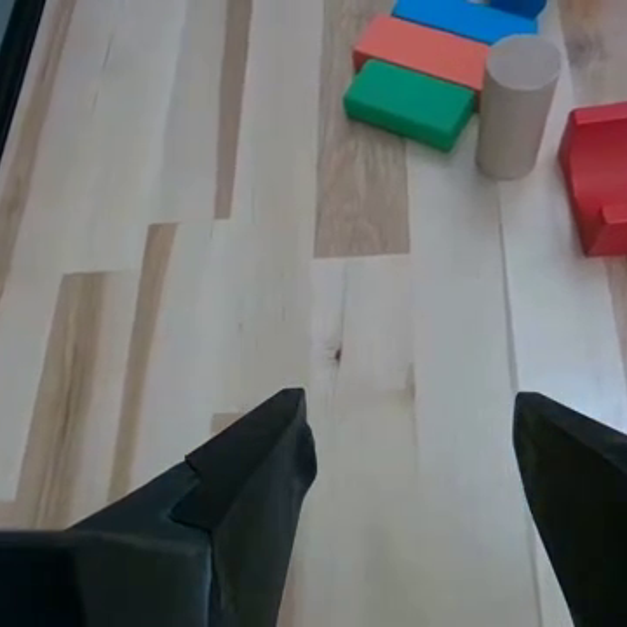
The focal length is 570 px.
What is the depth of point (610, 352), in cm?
23.9
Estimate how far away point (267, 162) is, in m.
0.30
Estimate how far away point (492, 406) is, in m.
0.24
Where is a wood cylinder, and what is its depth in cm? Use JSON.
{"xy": [523, 58], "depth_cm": 22.6}
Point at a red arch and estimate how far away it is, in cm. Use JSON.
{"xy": [624, 220], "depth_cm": 22.8}
